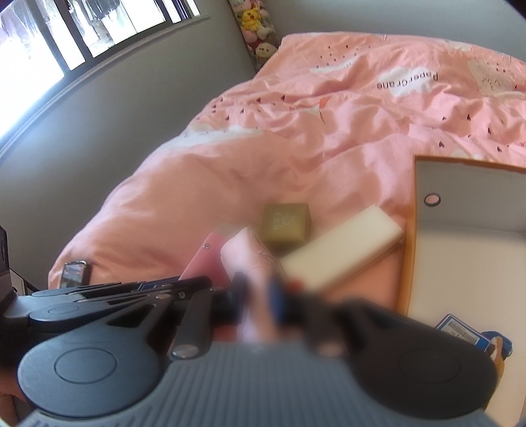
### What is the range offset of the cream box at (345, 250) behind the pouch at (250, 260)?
12.6 cm

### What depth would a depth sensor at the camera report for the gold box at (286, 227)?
29.7 cm

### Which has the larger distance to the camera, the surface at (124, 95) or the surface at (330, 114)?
the surface at (124, 95)

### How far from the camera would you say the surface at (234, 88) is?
61.2 cm

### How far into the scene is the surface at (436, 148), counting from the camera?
29.4 cm

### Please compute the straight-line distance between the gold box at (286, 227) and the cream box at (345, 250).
7.7 cm

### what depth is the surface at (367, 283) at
26.0 cm

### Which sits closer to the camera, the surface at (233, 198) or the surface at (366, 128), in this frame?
the surface at (233, 198)

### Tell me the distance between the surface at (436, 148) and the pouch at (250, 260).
34.7 cm

